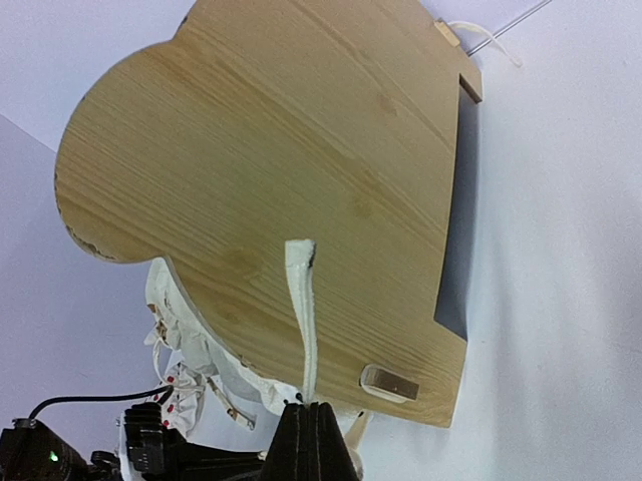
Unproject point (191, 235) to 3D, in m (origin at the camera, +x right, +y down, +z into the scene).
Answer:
(-0.047, -0.002, 0.127)

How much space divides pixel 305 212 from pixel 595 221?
19.2cm

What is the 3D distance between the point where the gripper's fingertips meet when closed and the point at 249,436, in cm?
32.8

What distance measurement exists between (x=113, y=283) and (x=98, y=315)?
9.5 centimetres

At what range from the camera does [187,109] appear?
13.5 centimetres

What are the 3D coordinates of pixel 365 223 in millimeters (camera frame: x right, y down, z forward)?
(27, -9, 178)

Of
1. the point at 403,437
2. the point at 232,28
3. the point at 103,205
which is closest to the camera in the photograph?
the point at 103,205

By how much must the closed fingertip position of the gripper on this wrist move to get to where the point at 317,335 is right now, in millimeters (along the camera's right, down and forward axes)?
(2, -11, 54)

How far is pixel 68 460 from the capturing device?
0.590 feet

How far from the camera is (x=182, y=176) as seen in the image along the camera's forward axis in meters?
0.13

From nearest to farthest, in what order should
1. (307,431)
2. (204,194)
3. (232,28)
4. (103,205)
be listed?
1. (307,431)
2. (103,205)
3. (204,194)
4. (232,28)

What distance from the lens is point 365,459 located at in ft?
0.75

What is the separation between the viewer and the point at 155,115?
0.12 meters

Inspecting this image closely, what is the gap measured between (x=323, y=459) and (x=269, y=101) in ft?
0.50

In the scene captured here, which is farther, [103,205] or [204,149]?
[204,149]

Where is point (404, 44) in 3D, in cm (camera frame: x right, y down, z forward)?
(7.6, -16.6, 25.2)

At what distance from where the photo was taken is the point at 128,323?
0.76 meters

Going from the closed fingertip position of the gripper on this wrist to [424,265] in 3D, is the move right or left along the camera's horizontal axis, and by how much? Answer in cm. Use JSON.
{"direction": "right", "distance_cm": 6.7}

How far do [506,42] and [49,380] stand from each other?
1.03m

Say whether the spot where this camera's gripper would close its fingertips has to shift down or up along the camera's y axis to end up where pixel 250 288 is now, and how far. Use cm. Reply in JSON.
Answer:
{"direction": "up", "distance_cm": 3.3}

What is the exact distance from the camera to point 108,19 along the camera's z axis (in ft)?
1.49

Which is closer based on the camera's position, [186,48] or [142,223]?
[142,223]

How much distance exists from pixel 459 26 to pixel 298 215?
1.269ft

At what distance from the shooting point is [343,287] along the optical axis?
0.16m

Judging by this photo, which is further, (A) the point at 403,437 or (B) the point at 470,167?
(B) the point at 470,167

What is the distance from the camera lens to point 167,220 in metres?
0.12
